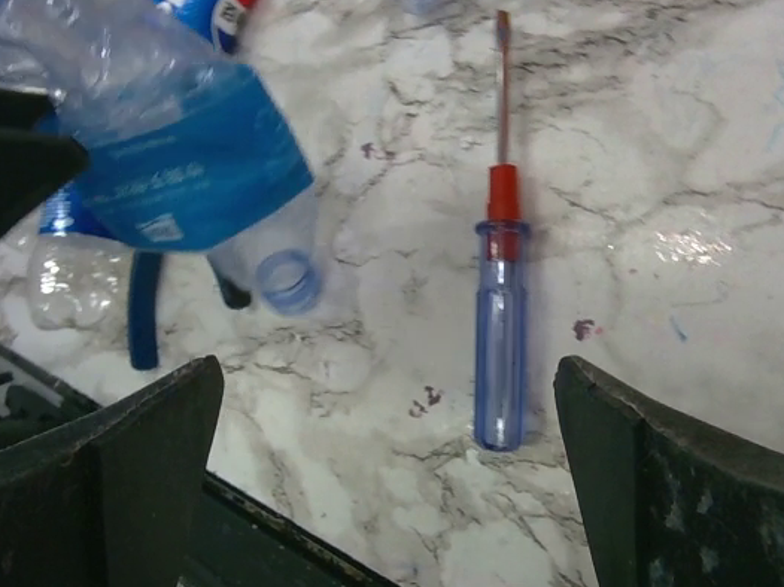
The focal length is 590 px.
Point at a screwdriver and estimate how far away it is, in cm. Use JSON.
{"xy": [504, 231], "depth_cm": 24.6}
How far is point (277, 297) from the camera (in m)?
0.314
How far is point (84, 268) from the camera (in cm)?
41.3
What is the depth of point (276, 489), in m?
0.333
